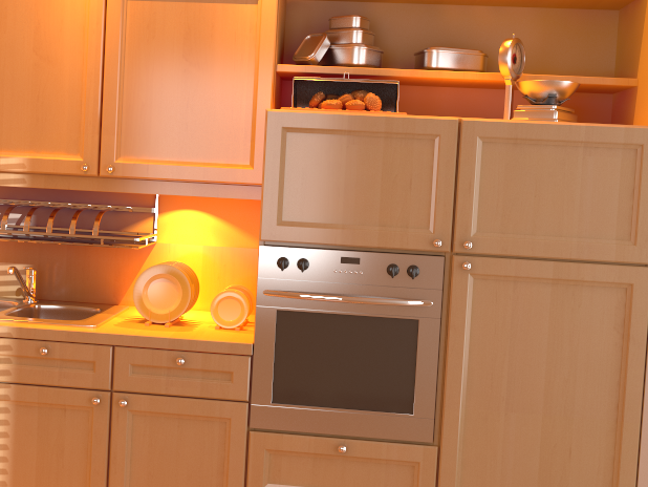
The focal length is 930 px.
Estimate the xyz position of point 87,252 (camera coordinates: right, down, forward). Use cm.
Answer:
(-91, 4, 355)

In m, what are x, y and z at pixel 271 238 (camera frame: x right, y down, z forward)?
(-0.17, -0.01, 2.92)

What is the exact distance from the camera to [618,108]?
11.0ft

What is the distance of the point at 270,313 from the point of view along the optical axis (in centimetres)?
294

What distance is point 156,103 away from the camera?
10.4ft

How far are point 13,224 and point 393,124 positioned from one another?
160 centimetres

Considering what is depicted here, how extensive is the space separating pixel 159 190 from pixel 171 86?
1.19 feet

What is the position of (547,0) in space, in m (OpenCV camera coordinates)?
(0.78, -0.85, 3.29)

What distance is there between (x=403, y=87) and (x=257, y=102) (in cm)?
61

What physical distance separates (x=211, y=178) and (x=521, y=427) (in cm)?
129

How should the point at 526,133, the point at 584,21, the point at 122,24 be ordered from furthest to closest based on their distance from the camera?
the point at 584,21, the point at 122,24, the point at 526,133

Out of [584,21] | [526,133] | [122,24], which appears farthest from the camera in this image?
[584,21]

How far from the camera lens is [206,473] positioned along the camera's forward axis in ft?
9.81

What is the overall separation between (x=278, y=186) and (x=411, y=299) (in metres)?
0.54

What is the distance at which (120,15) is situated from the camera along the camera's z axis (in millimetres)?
3148

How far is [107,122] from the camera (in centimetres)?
318

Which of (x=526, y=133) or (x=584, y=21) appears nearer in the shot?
(x=526, y=133)

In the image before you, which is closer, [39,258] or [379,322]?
[379,322]

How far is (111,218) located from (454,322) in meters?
1.41

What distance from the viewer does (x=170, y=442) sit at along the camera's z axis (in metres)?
2.99

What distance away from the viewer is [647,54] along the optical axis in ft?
10.0

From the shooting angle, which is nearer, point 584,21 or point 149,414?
point 149,414

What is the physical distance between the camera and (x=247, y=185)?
3.21 metres
